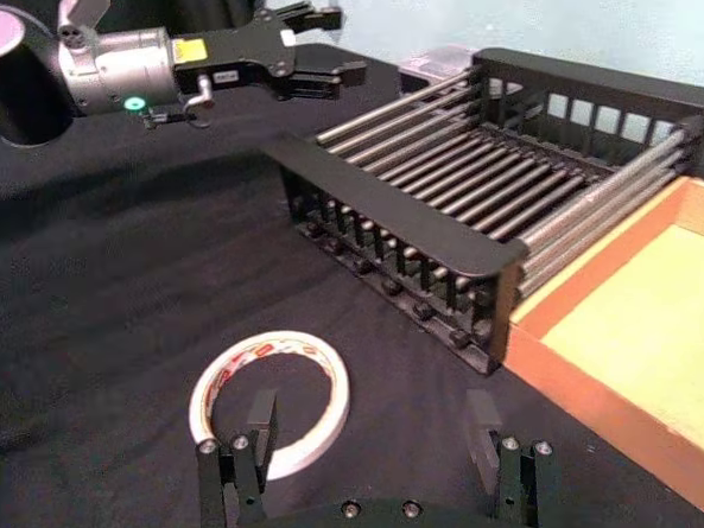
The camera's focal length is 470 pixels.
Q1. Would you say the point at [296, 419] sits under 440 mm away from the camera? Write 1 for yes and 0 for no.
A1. 1

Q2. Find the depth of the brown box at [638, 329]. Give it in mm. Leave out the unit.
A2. 283

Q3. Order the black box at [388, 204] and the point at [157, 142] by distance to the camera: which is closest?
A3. black box at [388, 204]

